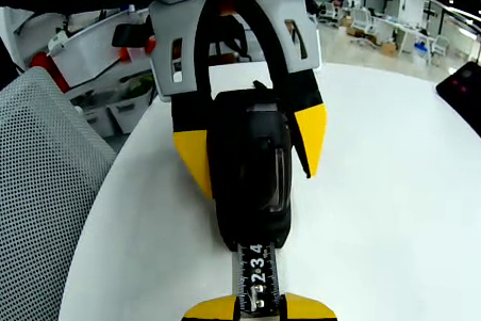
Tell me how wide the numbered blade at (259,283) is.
2.2cm
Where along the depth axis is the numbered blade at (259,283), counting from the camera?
12.1cm
